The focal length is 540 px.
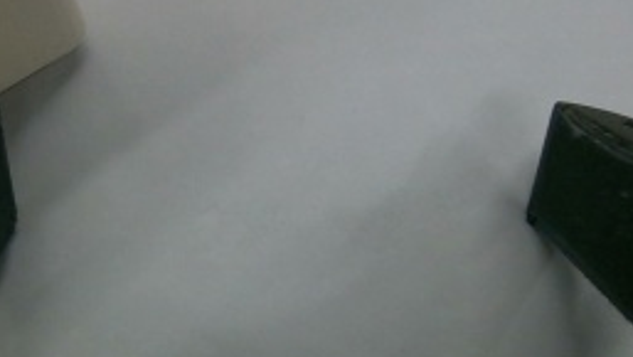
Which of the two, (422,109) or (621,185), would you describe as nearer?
(621,185)

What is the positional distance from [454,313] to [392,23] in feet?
0.188

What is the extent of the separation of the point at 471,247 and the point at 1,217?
79 millimetres

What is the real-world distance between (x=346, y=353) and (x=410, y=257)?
0.065 feet

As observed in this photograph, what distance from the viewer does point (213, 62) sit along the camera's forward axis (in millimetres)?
101

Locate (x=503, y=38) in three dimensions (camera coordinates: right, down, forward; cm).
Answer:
(3.9, -3.0, 11.6)

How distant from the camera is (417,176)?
0.102m

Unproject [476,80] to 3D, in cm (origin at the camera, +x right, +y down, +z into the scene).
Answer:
(3.2, -2.0, 11.1)

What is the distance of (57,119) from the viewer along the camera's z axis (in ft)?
0.305

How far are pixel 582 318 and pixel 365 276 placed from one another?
33mm

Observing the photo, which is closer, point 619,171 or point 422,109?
point 619,171

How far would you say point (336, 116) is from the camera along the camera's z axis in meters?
0.102

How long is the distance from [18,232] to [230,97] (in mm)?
44

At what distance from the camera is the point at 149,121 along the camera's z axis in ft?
0.314

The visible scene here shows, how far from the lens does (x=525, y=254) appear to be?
0.094 m

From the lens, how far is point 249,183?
0.095 meters

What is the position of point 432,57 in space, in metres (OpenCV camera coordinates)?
(0.023, -0.024, 0.110)

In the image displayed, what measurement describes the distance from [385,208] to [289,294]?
2.3 centimetres

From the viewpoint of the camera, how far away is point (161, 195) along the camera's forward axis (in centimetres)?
9.1

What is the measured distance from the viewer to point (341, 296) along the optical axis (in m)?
0.091
